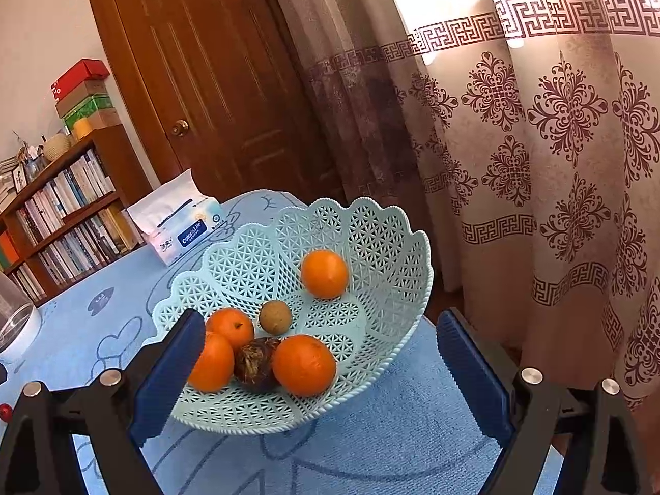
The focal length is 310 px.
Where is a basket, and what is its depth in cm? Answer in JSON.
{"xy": [372, 250], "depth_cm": 25.2}
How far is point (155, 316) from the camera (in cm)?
22.4
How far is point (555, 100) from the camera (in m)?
0.263
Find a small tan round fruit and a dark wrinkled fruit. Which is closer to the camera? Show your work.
Small tan round fruit: at (276, 316), depth: about 22.7 cm
Dark wrinkled fruit: at (254, 362), depth: about 18.9 cm
Comparison: 18.9 < 22.7
Closer: dark wrinkled fruit
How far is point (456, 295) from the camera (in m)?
0.981
